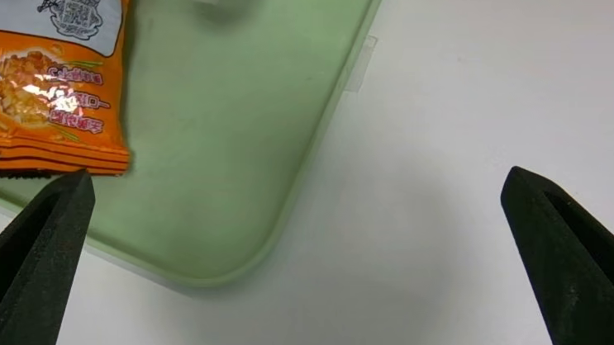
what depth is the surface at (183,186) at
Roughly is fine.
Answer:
24 centimetres.
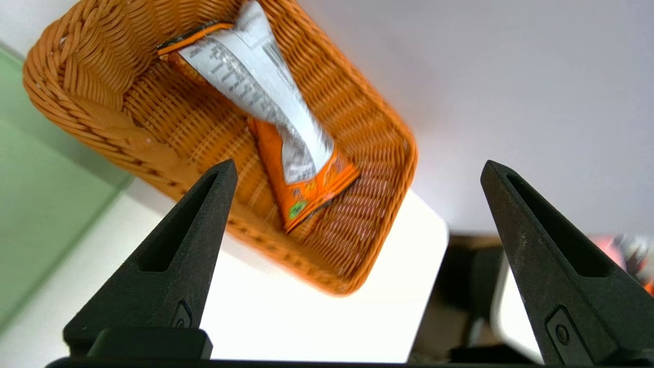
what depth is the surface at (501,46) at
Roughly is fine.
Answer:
24 centimetres.
